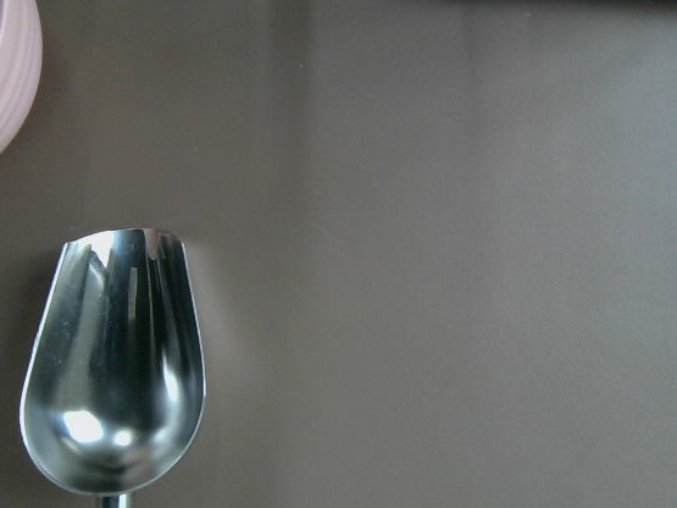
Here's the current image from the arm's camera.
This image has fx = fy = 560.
the surface at (x=533, y=473) distance to camera = 12.8 inches.
est. distance the surface at (x=417, y=485) to the surface at (x=533, y=473) = 2.7 inches.
the surface at (x=360, y=109) observed depth = 13.7 inches.
the surface at (x=417, y=485) camera depth = 12.9 inches.
the surface at (x=350, y=409) depth estimate = 13.0 inches.
